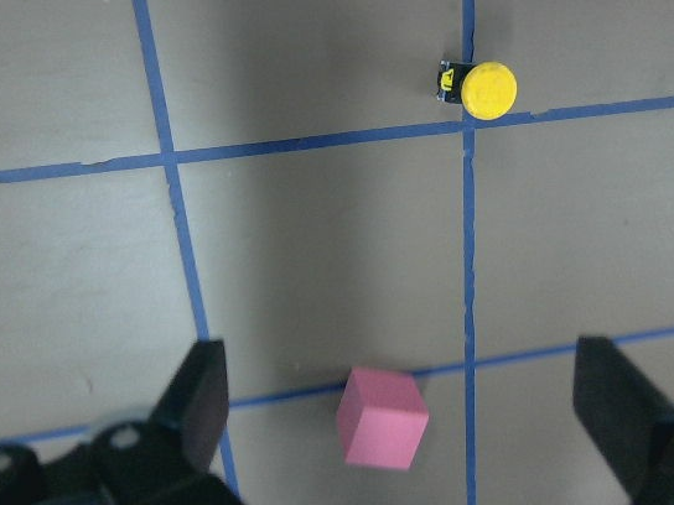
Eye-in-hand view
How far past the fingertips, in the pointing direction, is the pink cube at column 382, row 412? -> ~287 mm
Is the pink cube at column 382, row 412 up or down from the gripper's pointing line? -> down
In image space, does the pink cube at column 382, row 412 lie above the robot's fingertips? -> no
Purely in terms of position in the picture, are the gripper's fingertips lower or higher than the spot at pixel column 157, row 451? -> higher
